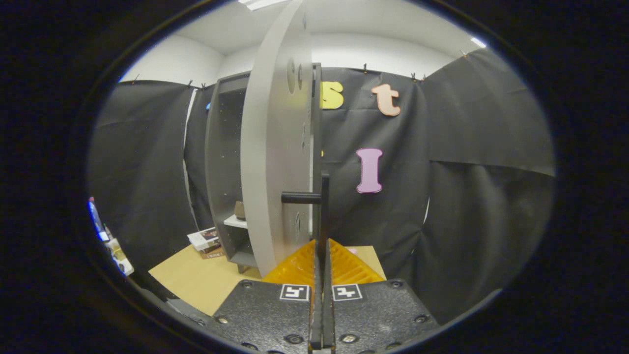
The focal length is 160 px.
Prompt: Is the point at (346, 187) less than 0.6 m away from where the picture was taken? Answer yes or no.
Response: no

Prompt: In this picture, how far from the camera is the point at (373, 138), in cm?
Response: around 88.5 cm

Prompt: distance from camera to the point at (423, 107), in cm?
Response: around 79.7 cm

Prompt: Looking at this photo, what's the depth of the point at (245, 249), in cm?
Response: around 64.4 cm

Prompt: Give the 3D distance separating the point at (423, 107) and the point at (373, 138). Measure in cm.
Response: around 48.9 cm

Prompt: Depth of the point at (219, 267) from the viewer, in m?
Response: around 0.582 m

